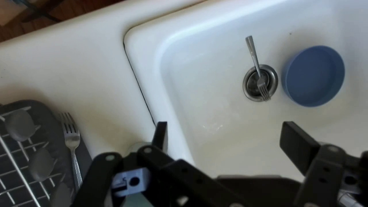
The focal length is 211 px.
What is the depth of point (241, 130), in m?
0.587
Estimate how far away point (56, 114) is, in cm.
38.5
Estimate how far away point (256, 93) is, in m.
0.583
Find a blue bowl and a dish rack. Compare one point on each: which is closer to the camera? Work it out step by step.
Blue bowl: pixel (315, 76), depth ~ 59.1 cm
Dish rack: pixel (17, 169), depth ~ 32.8 cm
Compare the depths: 32.8 < 59.1
Closer: dish rack
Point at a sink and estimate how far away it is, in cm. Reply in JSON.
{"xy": [201, 86], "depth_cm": 54.5}
